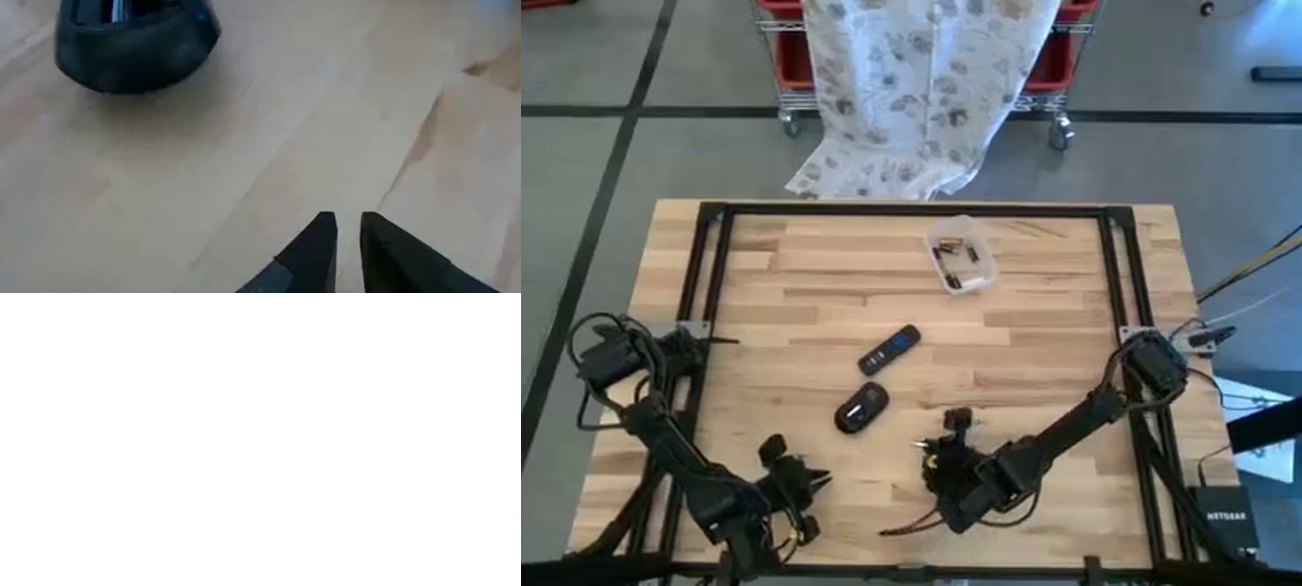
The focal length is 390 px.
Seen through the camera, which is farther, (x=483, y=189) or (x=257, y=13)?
(x=257, y=13)

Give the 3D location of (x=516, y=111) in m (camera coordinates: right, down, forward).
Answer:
(0.115, -0.016, 0.164)

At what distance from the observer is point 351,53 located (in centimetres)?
18.4

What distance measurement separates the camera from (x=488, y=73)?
7.00 inches

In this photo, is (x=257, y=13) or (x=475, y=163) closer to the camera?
(x=475, y=163)

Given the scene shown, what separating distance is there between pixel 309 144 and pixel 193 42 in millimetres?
58

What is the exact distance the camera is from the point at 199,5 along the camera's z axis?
15.8 centimetres

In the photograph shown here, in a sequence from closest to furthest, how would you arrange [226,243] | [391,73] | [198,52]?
1. [226,243]
2. [198,52]
3. [391,73]

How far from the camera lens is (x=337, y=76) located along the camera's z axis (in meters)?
0.17

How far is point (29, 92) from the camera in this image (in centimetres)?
16.9

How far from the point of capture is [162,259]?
12.7 centimetres

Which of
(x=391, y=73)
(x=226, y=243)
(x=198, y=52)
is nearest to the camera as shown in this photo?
(x=226, y=243)

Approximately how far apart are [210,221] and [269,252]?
23mm

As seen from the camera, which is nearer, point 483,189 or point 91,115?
point 483,189

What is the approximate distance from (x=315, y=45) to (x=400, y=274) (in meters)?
0.14

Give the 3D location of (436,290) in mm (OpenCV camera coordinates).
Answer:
(28, 23, 59)

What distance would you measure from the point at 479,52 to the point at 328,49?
0.251 ft

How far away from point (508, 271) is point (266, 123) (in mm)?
103

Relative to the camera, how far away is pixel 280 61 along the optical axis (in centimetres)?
18.1

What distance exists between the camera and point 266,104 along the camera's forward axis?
0.543 feet

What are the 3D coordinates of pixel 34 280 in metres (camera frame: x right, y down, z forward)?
(-0.068, 0.041, 0.123)

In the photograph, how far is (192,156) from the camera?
0.15 meters

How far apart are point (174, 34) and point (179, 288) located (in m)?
0.09
